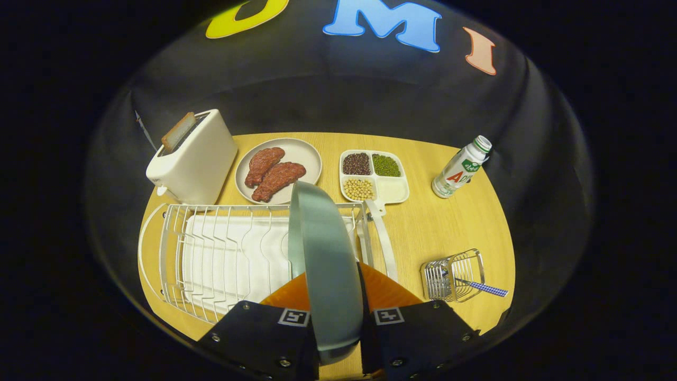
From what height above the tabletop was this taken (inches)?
12.2

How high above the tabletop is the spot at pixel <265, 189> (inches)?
0.9

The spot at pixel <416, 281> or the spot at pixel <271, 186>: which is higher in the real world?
spot at pixel <271, 186>

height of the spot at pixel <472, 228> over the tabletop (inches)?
0.0

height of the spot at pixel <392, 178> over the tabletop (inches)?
0.7

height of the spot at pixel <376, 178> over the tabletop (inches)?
0.7

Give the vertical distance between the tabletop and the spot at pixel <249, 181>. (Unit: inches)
0.8

